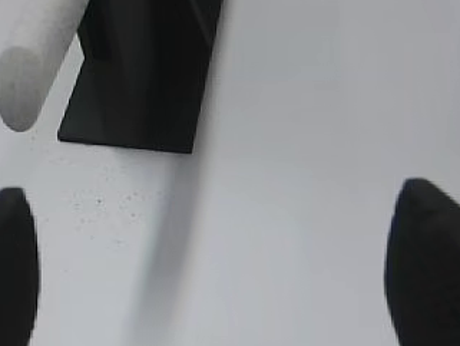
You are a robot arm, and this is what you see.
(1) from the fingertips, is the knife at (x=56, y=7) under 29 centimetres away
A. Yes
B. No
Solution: A
